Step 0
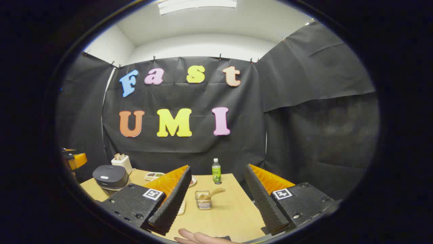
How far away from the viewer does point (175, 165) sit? 99.4 cm.
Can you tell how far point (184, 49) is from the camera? 108.8 cm.
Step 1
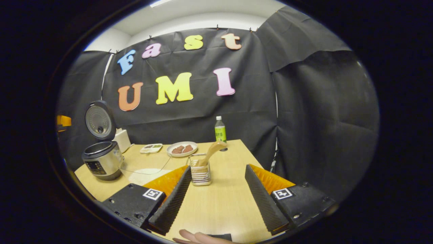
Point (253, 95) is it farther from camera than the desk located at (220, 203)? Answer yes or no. Yes.
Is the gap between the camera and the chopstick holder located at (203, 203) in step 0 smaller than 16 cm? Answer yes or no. No.
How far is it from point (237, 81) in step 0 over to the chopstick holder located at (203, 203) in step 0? 127.2 cm.
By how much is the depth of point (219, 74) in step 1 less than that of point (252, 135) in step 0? 16.6 cm.
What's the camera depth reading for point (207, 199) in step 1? 24.7 cm.
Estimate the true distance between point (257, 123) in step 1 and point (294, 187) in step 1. 97.0 cm.
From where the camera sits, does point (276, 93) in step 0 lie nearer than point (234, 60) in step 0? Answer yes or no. Yes.
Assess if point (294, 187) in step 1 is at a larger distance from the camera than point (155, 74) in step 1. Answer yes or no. No.
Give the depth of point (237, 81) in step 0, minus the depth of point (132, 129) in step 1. 28.2 cm.
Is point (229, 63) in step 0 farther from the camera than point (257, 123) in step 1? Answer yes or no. Yes.
